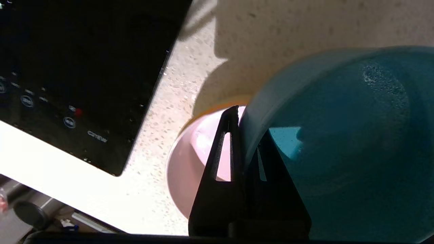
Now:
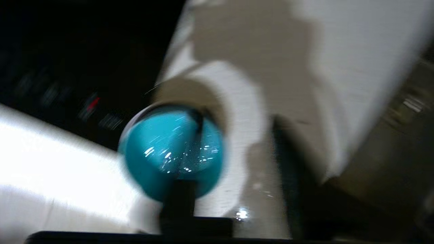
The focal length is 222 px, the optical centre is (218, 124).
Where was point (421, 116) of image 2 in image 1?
out of view
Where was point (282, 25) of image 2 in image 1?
[349, 24]
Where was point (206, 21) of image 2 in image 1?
[226, 11]
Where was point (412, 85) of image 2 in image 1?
out of view
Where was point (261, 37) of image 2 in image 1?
[310, 42]
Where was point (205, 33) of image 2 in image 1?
[222, 30]
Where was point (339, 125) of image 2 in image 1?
hidden
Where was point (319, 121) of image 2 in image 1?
hidden
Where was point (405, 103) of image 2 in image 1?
out of view
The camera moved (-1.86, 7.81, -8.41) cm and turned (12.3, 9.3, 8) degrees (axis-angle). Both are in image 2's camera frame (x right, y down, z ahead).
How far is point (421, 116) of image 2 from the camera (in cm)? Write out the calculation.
In image 1: out of view, so can't triangulate
Estimated depth ≈ 59.2 cm
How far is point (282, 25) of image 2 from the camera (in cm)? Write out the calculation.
In image 1: (349, 24)
Lens distortion: small
Corrected for the turn = (349, 24) rotated by (-12.3, -9.3, -8) degrees = (287, 70)
Parallax in y = 70 - 25 = 45 px
Pixels from centre = 70 - 124 = -54 px
Depth = (focal length · move down - pixels from centre · move ahead) / parallax = (222 · 7.81 - (-54) · (-8.41)) / 45 = (1733.82 - 454.14) / 45 = 1279.68 / 45 = 28.4 cm
